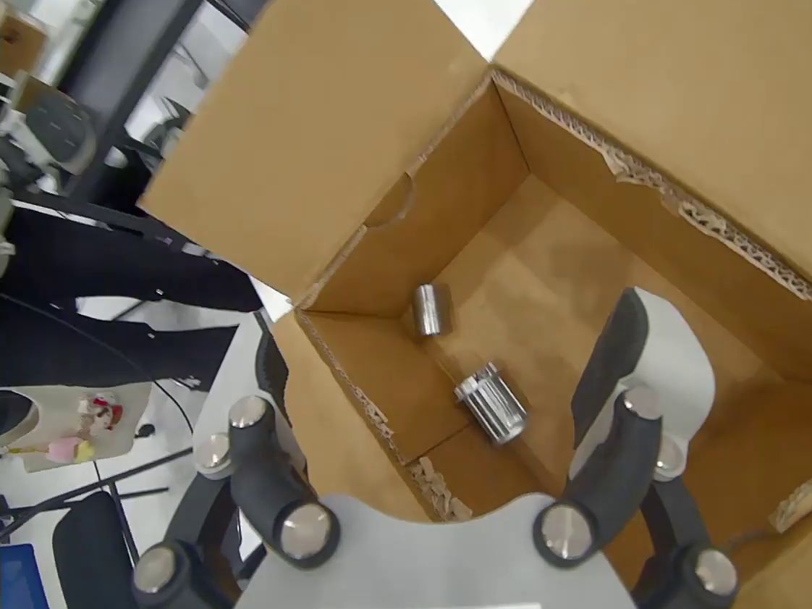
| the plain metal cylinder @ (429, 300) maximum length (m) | 0.054 |
